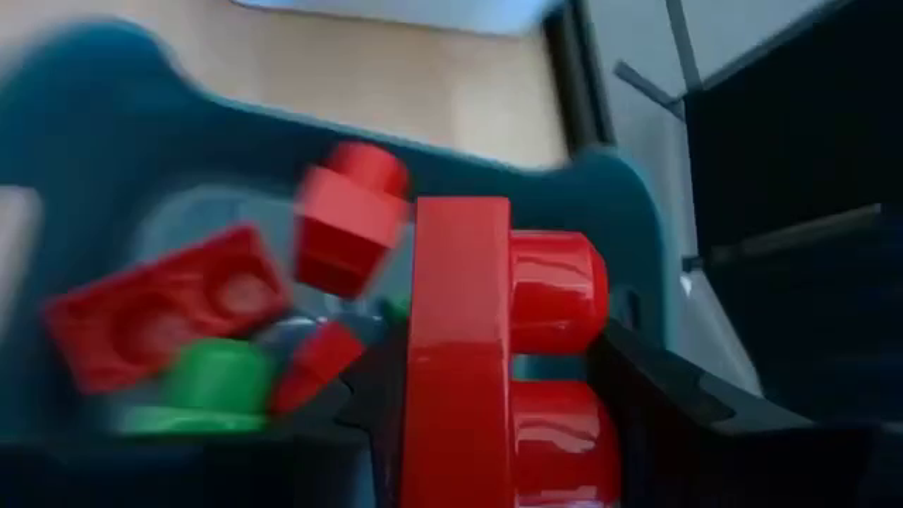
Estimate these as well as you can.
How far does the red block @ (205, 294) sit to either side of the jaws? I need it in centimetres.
9.2 centimetres left
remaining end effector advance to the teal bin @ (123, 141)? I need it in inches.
2.2 inches
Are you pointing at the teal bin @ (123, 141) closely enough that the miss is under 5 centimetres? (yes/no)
no
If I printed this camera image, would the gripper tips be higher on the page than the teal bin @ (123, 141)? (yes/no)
no
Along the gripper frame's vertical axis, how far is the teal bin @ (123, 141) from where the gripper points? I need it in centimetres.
3.8 centimetres up
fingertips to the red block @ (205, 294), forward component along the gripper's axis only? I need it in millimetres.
40 millimetres
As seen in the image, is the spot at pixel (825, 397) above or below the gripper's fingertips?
below
